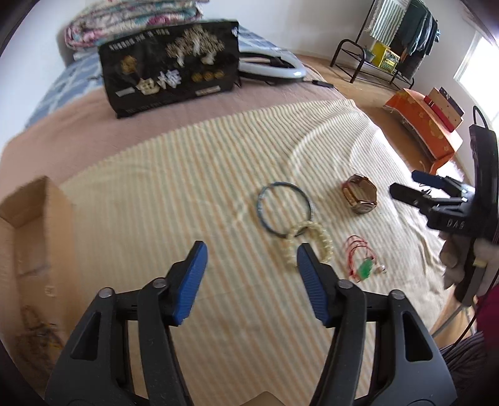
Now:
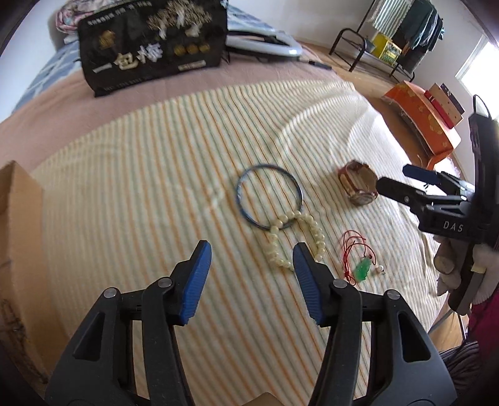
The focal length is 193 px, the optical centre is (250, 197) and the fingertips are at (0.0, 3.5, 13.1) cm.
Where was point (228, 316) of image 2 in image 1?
[254, 309]
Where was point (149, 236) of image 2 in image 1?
[185, 245]
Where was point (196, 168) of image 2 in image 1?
[222, 187]
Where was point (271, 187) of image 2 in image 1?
[286, 201]
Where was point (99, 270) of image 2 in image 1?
[139, 278]
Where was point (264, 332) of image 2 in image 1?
[284, 323]
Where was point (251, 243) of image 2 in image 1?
[271, 248]
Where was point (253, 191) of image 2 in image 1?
[271, 206]
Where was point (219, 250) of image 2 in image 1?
[245, 255]
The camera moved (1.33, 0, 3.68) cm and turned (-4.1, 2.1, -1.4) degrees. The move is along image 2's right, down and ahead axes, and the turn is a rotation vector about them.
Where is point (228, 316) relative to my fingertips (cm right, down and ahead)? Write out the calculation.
Match in image 1: (254, 309)
Lens distortion: noticeable, but triangulation still works here
With the camera's turn undone = (254, 309) rotated by (4.1, -2.1, 1.4) degrees = (244, 291)
Disparity in y = 291 - 316 = -25 px
Pixels from centre = 291 - 197 = 94 px
Depth = (focal length * move down - pixels from centre * move ahead) / disparity = (193 * 0 - 94 * 3.68) / (-25) = (0 - 345.92) / (-25) = -345.92 / (-25) = 13.8 cm
Right of the camera ≈ -1.8 cm
Down from the camera ≈ 9.9 cm
Offset = (right, down, depth) - fingertips = (-1.8, 9.9, 13.8) - (0.0, 3.5, 13.1) = (-1.8, 6.4, 0.7) cm
Between the fingers? no
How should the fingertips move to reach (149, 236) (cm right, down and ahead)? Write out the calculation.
Match in image 1: (185, 245)
Lens distortion: too large to triangulate
Estimated depth ≈ 14.9 cm
Right of the camera ≈ -8.8 cm
Down from the camera ≈ 3.4 cm
Offset = (right, down, depth) - fingertips = (-8.8, 3.4, 14.9) - (0.0, 3.5, 13.1) = (-8.8, -0.1, 1.8) cm
Between the fingers? no
